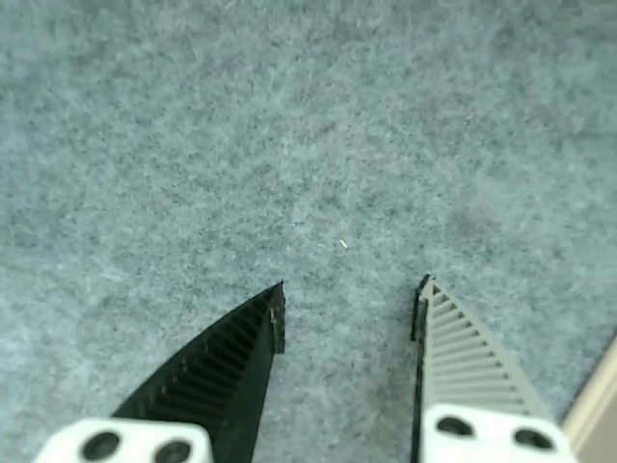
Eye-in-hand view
At what distance from the camera does the spot at 586,187 appear?
About 5.0 inches.

How far does the camera sit from the spot at 371,226?
About 5.0 inches.

Distance of the spot at 523,23 from camera < 2 inches?
No.

Range to the spot at 220,178?
About 4.9 inches.

Length of the straight line joining the spot at 55,257 and the spot at 557,212?
About 5.8 inches.

quick q: the spot at 504,262 under 2 inches from the cam?
No.

Find the depth of the spot at 55,257.
About 5.0 inches.

